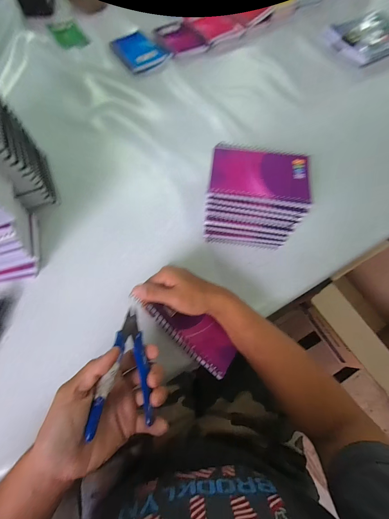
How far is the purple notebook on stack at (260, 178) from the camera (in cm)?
30.4
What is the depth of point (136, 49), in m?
0.565
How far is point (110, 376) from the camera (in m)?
0.243
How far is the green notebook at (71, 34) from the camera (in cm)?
58.6
